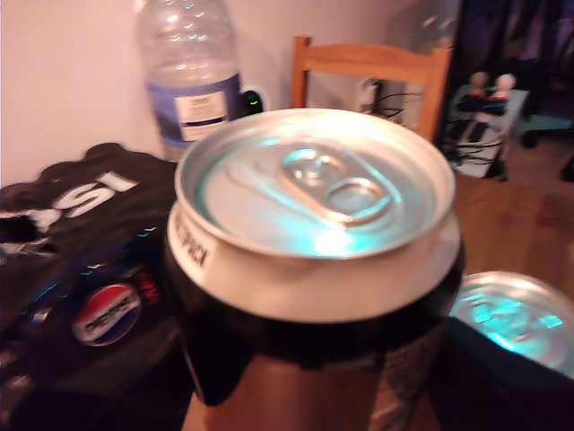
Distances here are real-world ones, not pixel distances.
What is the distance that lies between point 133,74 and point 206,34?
13.4 centimetres

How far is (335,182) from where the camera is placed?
0.075 metres

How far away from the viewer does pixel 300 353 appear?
6.3 cm

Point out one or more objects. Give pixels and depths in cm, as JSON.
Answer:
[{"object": "wooden chair", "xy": [368, 67], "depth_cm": 80.9}]

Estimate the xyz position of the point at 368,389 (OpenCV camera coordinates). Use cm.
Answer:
(1.3, 3.0, 7.1)

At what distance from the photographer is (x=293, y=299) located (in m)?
0.061

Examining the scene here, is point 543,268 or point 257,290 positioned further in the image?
point 543,268

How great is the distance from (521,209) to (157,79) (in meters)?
0.573

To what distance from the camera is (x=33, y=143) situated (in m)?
0.540

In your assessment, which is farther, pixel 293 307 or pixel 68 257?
pixel 68 257

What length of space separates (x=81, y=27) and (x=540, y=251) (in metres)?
0.673

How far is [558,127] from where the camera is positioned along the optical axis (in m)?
2.358

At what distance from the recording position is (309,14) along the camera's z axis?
39.76 inches

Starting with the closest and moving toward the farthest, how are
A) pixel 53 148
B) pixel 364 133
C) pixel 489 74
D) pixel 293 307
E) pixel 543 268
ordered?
pixel 293 307 → pixel 364 133 → pixel 543 268 → pixel 53 148 → pixel 489 74

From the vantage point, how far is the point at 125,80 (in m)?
0.626

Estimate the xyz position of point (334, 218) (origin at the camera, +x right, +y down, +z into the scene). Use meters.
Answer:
(0.007, 0.000, 0.067)

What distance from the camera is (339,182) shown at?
2.96 inches

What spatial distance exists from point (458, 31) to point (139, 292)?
1.166 meters
